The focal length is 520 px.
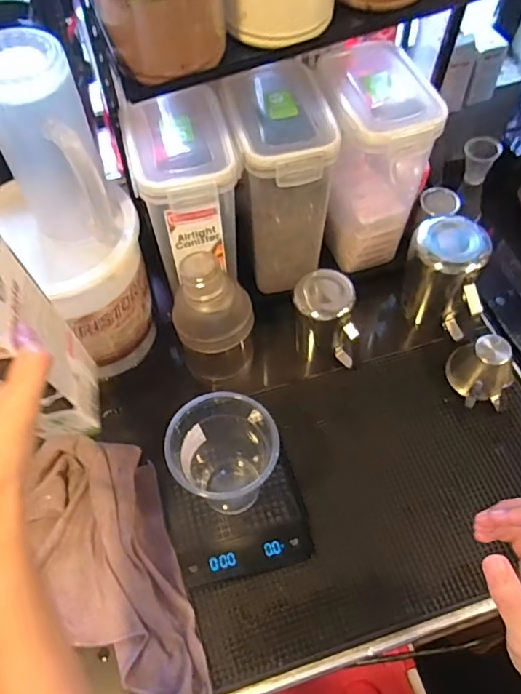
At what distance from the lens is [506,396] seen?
0.607 meters

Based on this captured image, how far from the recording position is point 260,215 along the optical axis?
583 millimetres

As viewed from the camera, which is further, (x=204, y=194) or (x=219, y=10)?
(x=204, y=194)

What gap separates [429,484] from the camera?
22.31 inches

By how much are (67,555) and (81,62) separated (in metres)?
0.507

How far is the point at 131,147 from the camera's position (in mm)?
535

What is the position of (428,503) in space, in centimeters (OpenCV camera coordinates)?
(18.7, 17.5, 55.4)

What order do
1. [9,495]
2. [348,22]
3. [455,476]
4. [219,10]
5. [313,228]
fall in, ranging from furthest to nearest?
[313,228], [455,476], [348,22], [219,10], [9,495]

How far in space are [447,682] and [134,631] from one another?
0.637 meters

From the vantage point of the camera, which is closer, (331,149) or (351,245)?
(331,149)

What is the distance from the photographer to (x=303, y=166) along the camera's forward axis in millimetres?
528

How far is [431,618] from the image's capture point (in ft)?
1.556

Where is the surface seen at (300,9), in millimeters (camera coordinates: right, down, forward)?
(32, -262, 457)

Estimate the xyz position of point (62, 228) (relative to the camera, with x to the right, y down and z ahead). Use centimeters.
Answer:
(-19.3, -11.1, 52.7)

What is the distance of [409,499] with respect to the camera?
0.561m

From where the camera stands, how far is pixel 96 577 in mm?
510

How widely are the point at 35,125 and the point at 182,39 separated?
0.134 meters

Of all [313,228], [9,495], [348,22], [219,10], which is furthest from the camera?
[313,228]

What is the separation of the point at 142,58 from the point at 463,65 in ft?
1.423

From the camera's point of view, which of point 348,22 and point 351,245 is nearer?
point 348,22

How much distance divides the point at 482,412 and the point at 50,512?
1.638 ft

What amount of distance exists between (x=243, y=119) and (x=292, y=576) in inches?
18.25

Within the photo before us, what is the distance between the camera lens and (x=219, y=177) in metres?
0.514
